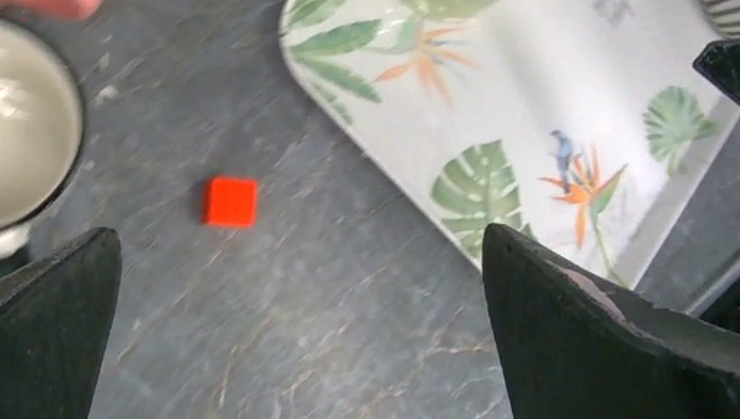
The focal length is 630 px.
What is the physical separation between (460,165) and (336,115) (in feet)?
0.319

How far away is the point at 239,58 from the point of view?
36.6 cm

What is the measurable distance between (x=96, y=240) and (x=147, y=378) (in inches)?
9.20

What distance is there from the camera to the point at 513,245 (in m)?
0.130

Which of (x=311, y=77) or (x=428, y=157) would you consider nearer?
(x=311, y=77)

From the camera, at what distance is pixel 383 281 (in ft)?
1.309

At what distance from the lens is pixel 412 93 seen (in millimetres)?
409

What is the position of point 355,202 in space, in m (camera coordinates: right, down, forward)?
(-0.010, -0.005, 0.394)

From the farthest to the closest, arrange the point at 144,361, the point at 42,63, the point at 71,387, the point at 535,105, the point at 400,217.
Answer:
the point at 535,105 → the point at 400,217 → the point at 144,361 → the point at 42,63 → the point at 71,387

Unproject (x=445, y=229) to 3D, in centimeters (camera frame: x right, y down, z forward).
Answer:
(4.7, 1.2, 41.1)

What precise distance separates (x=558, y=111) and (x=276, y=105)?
0.207m

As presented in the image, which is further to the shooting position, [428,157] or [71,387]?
[428,157]

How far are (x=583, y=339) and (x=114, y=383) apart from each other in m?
0.294

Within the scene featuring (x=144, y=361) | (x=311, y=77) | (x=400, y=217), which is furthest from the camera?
(x=400, y=217)

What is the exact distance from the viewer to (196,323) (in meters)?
0.349

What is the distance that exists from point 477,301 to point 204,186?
0.194 metres

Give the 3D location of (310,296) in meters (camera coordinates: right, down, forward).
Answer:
(-0.036, 0.051, 0.378)

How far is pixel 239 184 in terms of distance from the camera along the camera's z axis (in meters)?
0.337

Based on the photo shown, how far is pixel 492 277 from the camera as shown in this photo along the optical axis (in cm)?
14.5

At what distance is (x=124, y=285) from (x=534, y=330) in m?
0.269

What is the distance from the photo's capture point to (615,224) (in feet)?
1.556

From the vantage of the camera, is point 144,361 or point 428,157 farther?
point 428,157

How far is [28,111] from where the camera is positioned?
24.5 centimetres
